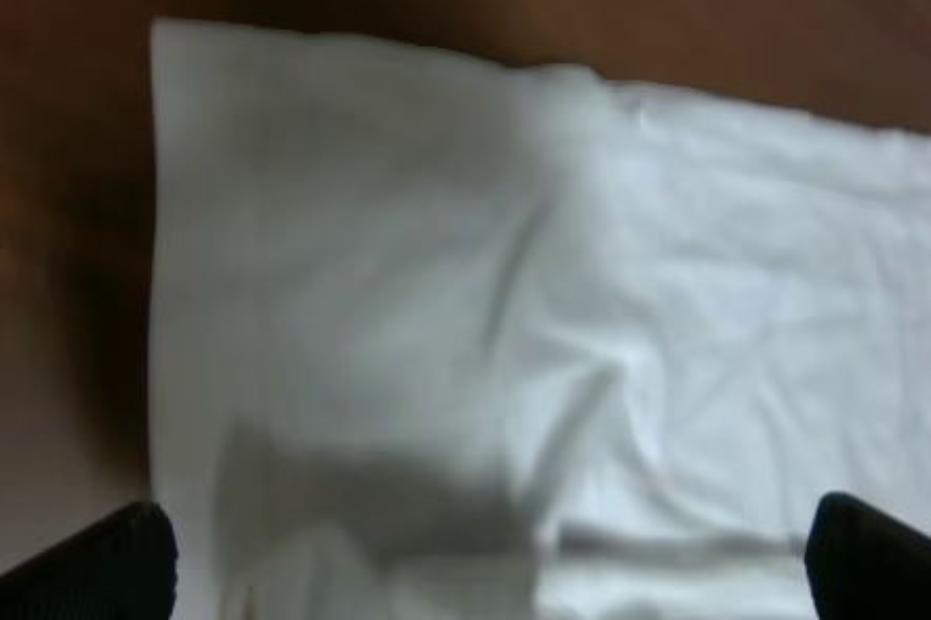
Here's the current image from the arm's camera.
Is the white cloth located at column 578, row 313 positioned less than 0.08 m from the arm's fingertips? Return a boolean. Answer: False
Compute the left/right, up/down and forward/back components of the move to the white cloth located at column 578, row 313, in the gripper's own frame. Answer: Right 0.034 m / down 0.032 m / forward 0.127 m
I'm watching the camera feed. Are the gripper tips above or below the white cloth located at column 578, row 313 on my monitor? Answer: Below
